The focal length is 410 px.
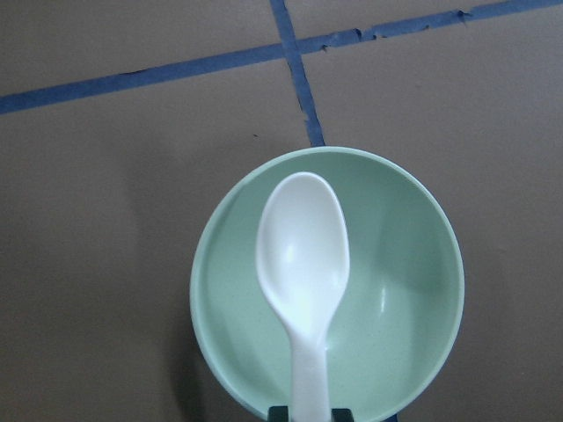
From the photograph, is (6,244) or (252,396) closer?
(252,396)

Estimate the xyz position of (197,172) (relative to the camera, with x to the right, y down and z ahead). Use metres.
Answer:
(-0.049, -0.024, 0.240)

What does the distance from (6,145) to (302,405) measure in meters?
0.21

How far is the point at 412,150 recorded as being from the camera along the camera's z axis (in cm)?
26.6

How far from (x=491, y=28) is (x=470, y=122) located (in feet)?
0.23

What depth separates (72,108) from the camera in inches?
9.04

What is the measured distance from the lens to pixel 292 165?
0.648 ft

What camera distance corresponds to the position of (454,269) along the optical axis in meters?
0.20

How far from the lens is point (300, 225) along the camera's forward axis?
0.17m

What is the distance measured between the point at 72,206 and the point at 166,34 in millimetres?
113

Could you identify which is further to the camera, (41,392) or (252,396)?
(41,392)

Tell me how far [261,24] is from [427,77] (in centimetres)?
11.4

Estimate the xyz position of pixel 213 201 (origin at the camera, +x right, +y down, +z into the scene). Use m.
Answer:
(-0.040, -0.007, 0.240)

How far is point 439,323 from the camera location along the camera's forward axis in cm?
20.9

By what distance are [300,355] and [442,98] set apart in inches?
8.20

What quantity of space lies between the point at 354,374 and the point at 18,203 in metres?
0.21

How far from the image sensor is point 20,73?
0.23 metres

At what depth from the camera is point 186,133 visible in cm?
24.0

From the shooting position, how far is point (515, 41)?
28.8 cm

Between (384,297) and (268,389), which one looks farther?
(384,297)

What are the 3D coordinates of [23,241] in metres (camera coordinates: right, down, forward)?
(-0.140, 0.015, 0.221)
